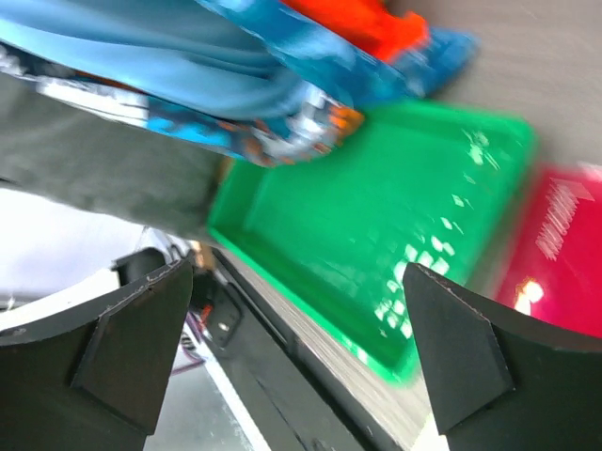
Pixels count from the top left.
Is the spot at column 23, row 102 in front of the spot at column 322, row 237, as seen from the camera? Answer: yes
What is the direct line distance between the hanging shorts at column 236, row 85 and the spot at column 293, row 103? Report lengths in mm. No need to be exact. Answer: ~89 mm
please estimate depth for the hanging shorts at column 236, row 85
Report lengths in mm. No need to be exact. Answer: ~378 mm
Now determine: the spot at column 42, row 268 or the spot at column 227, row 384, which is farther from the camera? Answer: the spot at column 42, row 268
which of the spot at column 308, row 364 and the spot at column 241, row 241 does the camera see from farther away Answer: the spot at column 241, row 241
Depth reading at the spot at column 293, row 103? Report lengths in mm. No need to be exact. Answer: ~446 mm
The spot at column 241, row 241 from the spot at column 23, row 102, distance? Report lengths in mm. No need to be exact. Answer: ~296 mm
